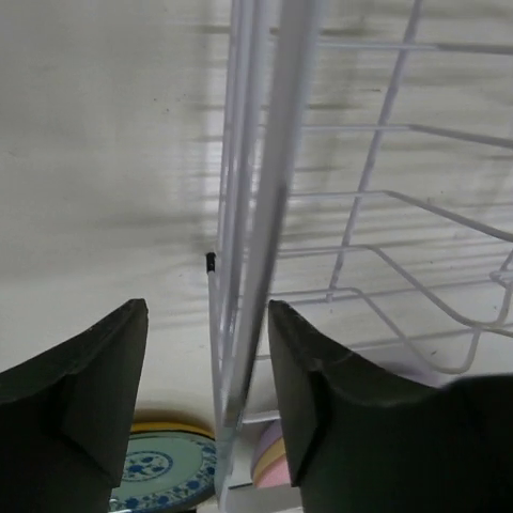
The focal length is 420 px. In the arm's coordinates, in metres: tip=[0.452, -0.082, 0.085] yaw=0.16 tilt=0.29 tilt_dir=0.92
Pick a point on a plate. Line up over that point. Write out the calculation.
Plate: at (169, 469)
Spot straight below the gripper: (179, 212)
Error right in the image ≈ -0.026 m
Error up in the image ≈ -0.264 m
Image right, in the arm's axes = (cos(yaw), sin(yaw)) = (cos(0.16), sin(0.16)) = (0.987, 0.159)
Image up, in the arm's axes = (-sin(yaw), cos(yaw)) = (-0.159, 0.987)
Move = error right × image right + error up × image up = -0.026 × (0.987, 0.159) + (-0.264) × (-0.159, 0.987) = (0.016, -0.265) m
New position = tip + move = (0.452, -0.082) + (0.016, -0.265) = (0.468, -0.347) m
Length of the move = √(0.016² + (-0.265)²) = 0.265 m
Already lined up (within 0.02 m)? 0.265 ≥ 0.02, so no
